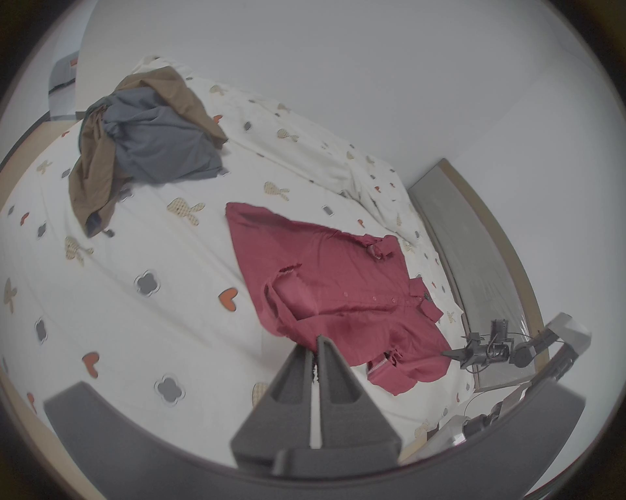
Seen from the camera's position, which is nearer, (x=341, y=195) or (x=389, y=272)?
(x=389, y=272)

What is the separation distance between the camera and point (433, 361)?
302mm

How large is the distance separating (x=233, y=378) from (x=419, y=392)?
1.645 ft

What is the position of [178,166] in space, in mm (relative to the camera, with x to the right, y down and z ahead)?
(-297, -188, 287)

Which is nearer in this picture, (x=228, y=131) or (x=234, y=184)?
(x=234, y=184)

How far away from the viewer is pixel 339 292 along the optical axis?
384 mm

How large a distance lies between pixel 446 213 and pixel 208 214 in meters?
1.30

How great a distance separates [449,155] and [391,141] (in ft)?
1.90

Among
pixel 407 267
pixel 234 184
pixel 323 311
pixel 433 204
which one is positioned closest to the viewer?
pixel 323 311

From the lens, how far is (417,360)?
29.7 centimetres

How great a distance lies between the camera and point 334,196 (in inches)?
24.21

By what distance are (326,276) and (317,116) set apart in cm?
93.4

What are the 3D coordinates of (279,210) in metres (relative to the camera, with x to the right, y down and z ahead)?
(-0.088, -0.109, 0.439)

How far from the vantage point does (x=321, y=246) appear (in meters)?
0.43

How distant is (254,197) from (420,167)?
133.7 centimetres

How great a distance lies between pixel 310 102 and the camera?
0.75 metres

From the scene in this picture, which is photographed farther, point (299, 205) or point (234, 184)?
point (299, 205)

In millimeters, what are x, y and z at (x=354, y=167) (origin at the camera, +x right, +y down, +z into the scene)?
(202, -401, 752)

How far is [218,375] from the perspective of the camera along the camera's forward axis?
198mm

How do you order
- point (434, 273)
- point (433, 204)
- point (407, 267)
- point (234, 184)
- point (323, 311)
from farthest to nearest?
point (433, 204)
point (434, 273)
point (407, 267)
point (234, 184)
point (323, 311)

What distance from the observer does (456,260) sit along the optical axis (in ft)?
2.70

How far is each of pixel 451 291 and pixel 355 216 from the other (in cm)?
75.3

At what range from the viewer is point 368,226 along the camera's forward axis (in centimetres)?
62.8
